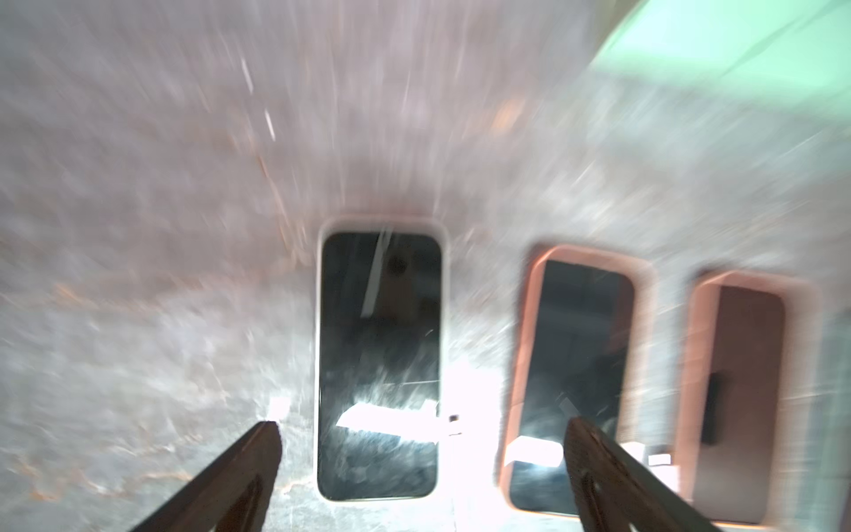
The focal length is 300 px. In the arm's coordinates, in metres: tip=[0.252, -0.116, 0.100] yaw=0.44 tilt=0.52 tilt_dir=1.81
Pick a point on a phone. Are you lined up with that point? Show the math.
Phone: at (379, 267)
Going straight down, the gripper lands at: (406, 360)
Gap right in the image ≈ -0.016 m
Gap up in the image ≈ 0.052 m
Image right, in the arm's axes = (cos(yaw), sin(yaw)) = (cos(0.44), sin(0.44)) = (0.905, 0.426)
Image up, in the arm's axes = (-sin(yaw), cos(yaw)) = (-0.426, 0.905)
Move = gap right × image right + gap up × image up = -0.016 × (0.905, 0.426) + 0.052 × (-0.426, 0.905) = (-0.037, 0.040) m
New position = tip + move = (0.252, -0.116) + (-0.037, 0.040) = (0.215, -0.076) m
Distance to move = √((-0.037)² + 0.040²) = 0.054 m
Lined up (within 0.02 m)? 0.054 ≥ 0.02, so no
